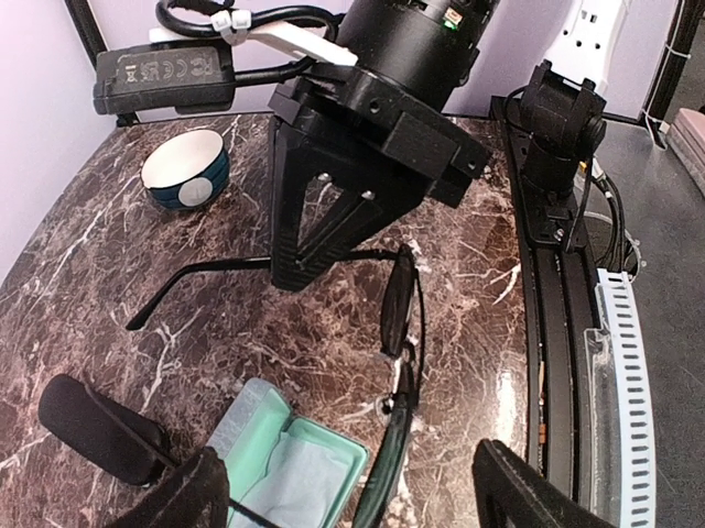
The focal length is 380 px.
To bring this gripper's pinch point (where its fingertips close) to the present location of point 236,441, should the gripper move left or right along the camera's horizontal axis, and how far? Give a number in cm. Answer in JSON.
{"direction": "left", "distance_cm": 6.6}

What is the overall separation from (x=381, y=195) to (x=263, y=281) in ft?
0.794

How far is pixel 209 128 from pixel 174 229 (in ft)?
0.735

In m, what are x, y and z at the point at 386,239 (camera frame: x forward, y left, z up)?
(0.388, -0.044, 0.027)

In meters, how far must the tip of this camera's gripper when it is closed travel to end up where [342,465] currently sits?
0.188

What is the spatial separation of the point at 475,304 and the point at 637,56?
50.5 cm

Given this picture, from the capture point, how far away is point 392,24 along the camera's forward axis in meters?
0.119

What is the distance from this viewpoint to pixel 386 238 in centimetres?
38.9

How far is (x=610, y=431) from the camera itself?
9.44 inches

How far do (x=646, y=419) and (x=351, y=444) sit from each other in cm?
25.8

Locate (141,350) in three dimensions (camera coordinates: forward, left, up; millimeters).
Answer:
(338, 203, -85)

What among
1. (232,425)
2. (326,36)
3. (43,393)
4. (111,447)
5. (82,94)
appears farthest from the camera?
(82,94)

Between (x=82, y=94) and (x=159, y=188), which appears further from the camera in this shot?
(x=82, y=94)

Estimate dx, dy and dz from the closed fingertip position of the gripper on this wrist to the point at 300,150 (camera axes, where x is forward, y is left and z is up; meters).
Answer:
(0.041, 0.018, 0.096)

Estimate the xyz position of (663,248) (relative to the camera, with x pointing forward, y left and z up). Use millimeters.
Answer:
(335, -378, 21)

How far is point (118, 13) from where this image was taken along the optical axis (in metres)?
0.514

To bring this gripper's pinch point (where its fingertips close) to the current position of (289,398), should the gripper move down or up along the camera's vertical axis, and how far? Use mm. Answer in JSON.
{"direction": "down", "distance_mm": 57}

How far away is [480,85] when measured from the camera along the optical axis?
531mm

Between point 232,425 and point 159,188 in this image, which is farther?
point 159,188

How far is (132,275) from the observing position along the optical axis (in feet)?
1.305

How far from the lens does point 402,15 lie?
117 mm

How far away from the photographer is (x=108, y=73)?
0.328 ft

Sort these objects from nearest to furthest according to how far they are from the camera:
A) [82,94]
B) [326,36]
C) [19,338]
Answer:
[326,36]
[19,338]
[82,94]

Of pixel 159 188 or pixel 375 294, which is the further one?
pixel 159 188

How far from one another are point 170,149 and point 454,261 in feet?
1.199

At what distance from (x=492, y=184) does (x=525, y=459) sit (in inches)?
12.07

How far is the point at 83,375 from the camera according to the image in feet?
1.064
